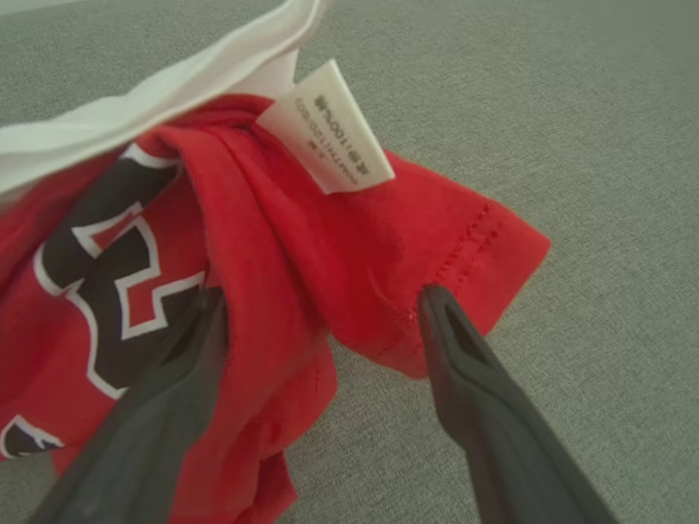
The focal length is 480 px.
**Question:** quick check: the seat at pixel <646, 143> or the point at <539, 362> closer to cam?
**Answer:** the point at <539, 362>

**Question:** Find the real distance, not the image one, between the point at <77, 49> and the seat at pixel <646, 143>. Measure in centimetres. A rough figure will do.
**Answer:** ~33 cm

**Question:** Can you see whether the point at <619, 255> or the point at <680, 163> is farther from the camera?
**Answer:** Probably the point at <680, 163>.

